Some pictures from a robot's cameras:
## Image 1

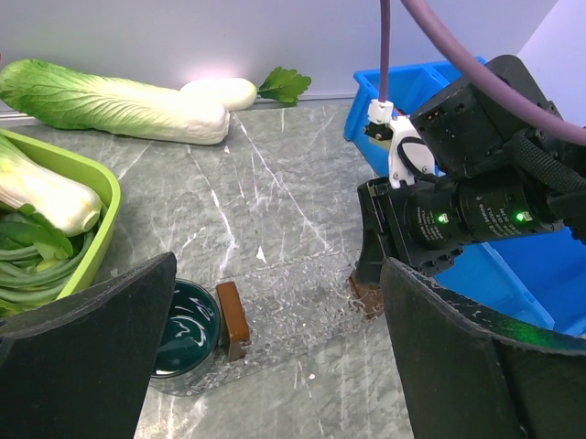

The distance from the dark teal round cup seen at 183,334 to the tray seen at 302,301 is 14.5 cm.
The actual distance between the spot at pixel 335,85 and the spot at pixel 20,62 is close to 50.9 cm.
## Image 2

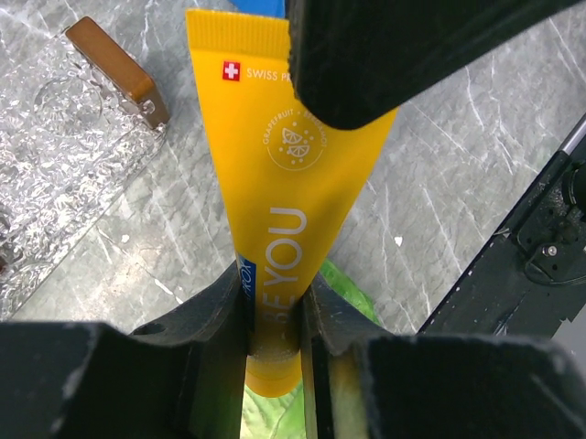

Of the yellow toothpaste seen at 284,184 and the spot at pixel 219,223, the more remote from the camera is the spot at pixel 219,223.
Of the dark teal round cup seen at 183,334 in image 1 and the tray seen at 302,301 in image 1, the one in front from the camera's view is the dark teal round cup.
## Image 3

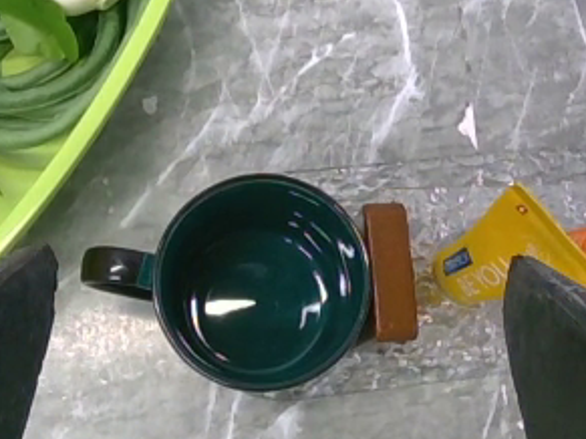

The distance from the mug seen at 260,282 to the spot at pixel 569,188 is 18.2 cm.
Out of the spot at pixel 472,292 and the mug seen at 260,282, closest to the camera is the spot at pixel 472,292.
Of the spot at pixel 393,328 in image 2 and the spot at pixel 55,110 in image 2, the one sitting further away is the spot at pixel 393,328 in image 2.
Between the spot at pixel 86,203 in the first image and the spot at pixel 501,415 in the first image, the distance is 41.1 cm.
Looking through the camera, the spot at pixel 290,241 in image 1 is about 49.3 cm away.
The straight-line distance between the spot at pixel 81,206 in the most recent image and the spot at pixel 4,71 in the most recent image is 8.4 cm.
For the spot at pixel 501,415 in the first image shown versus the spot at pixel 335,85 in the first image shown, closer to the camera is the spot at pixel 501,415 in the first image shown.
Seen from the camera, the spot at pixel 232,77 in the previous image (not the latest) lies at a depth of 7.3 cm.
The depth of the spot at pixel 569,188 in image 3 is 43.7 cm.
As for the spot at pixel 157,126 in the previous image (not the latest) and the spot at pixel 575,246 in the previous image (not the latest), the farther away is the spot at pixel 575,246 in the previous image (not the latest).
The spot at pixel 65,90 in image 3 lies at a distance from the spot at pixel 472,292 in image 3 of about 21.8 cm.
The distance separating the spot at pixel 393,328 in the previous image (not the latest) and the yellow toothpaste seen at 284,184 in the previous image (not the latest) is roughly 29.3 cm.
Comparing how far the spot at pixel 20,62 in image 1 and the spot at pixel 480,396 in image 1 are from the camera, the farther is the spot at pixel 20,62 in image 1.
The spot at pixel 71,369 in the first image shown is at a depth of 8.0 cm.
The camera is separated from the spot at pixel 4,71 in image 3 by 41.8 cm.
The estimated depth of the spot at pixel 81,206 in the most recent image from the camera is 41.3 cm.
